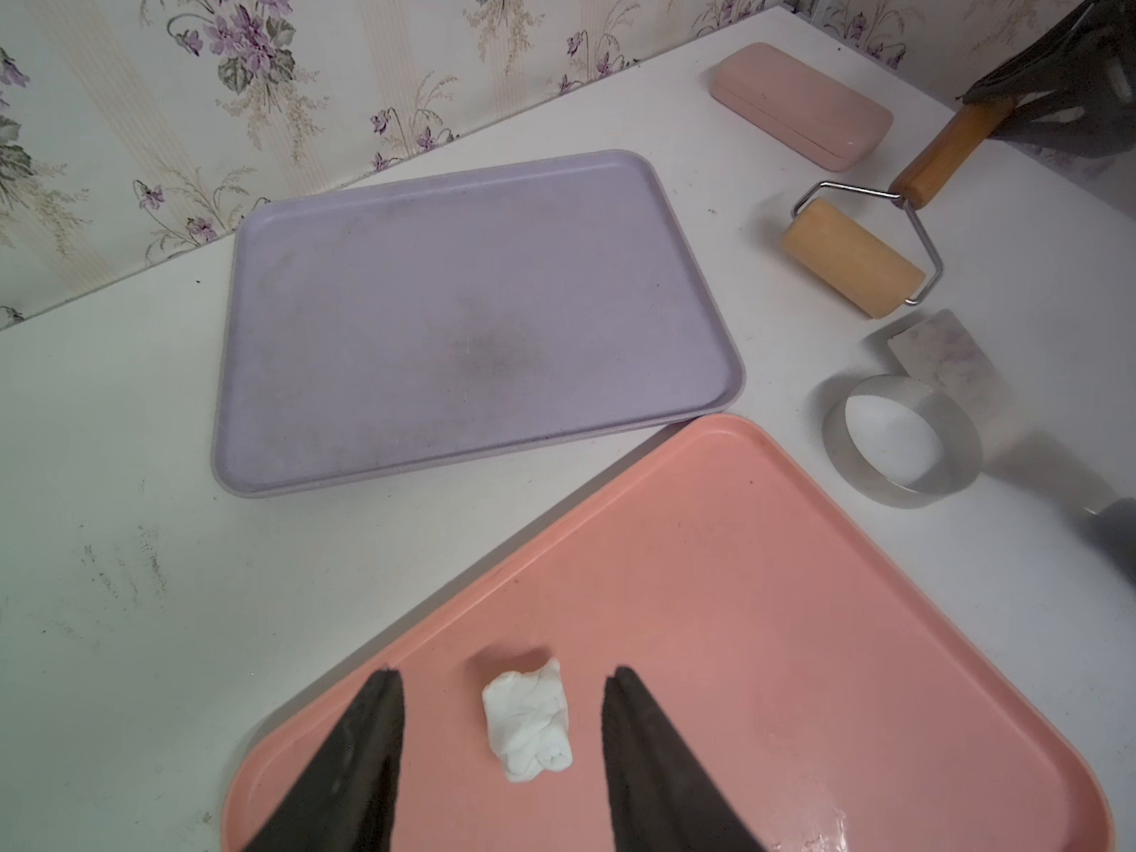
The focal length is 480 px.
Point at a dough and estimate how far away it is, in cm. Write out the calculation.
Position in the image: (527, 718)
Edges: (487, 730), (568, 714)
Size in the image = √((568 − 487)² + (730 − 714)²) = 83 px
True size ≈ 4.2 cm
Distance = focal length × true size / size in the image = 480 × 4.2 / 83 = 24.3 cm
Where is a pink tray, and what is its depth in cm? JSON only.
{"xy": [790, 589], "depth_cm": 28.9}
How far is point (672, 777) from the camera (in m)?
0.07
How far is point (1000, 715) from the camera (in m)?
0.26
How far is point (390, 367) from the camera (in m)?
0.37
